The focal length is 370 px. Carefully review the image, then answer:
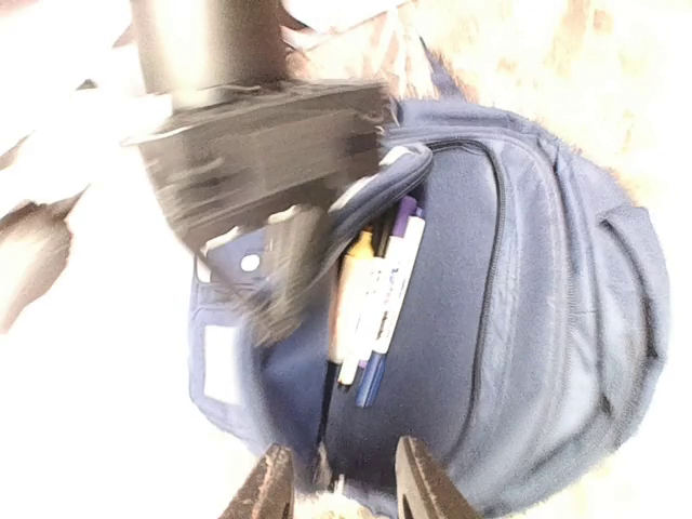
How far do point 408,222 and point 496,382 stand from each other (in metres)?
0.12

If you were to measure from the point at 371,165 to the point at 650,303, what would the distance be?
169mm

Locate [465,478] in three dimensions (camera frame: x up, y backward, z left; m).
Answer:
(-0.119, -0.171, -0.071)

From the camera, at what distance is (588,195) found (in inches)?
7.21

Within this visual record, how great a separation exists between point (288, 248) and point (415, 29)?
0.40 meters

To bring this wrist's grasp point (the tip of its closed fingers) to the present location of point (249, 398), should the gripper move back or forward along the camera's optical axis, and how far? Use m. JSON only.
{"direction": "forward", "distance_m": 0.060}

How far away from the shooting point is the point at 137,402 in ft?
1.74

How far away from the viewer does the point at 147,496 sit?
1.731ft

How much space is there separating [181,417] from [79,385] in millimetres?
194

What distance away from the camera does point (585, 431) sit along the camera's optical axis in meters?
0.15

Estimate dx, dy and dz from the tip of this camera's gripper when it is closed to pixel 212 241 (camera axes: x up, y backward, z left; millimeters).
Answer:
(60, -11, 38)

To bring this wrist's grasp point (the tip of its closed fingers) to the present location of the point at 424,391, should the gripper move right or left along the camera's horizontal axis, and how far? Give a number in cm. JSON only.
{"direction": "right", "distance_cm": 5.1}

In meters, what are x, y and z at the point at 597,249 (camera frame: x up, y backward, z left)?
(0.006, -0.171, -0.145)

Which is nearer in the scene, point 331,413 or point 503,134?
point 503,134

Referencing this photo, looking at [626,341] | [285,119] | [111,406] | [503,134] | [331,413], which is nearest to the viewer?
[285,119]

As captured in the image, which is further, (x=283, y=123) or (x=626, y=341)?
(x=626, y=341)

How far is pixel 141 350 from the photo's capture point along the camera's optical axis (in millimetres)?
538

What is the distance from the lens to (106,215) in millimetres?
495

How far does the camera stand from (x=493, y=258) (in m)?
0.21

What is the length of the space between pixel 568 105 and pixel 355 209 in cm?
23.5

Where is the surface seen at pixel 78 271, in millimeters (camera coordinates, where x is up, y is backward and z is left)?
(-17, -467, 389)

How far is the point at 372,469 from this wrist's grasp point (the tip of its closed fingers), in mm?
158

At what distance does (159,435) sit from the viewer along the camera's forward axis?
1.816ft

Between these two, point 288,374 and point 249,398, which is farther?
point 288,374

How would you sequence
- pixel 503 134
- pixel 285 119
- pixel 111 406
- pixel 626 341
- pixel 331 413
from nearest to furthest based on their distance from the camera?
pixel 285 119
pixel 626 341
pixel 503 134
pixel 331 413
pixel 111 406

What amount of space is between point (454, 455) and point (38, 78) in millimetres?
682

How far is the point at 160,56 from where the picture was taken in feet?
0.27
